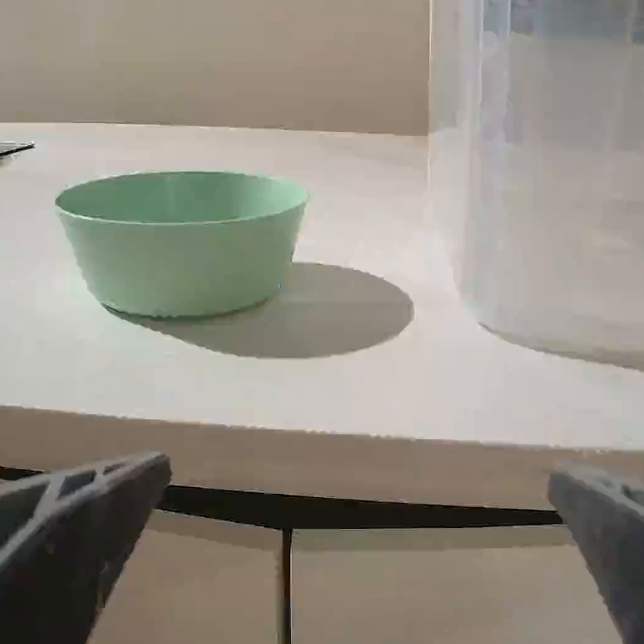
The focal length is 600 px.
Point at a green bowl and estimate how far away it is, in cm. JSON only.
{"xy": [161, 242], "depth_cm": 23.7}
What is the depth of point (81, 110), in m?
1.163
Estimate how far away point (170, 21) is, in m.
1.097
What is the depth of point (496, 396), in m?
0.215
